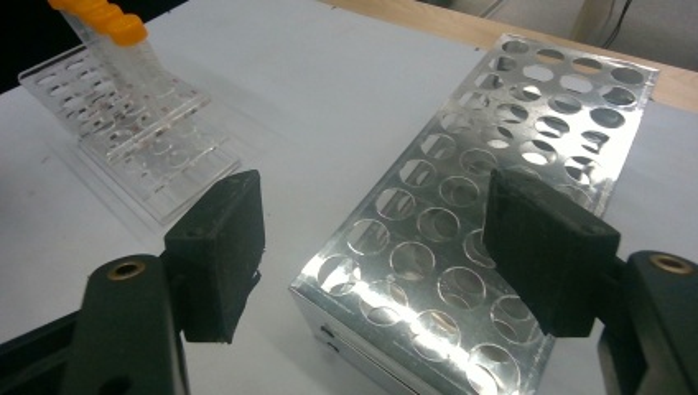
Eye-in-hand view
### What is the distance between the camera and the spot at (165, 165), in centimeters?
around 28.5 cm

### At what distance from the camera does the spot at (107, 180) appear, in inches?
around 12.1 in

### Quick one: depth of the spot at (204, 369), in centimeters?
around 20.7 cm

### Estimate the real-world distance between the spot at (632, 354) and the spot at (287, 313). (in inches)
around 7.5 in

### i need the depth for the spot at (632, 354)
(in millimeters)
around 61 mm

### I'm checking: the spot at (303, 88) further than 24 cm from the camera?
yep

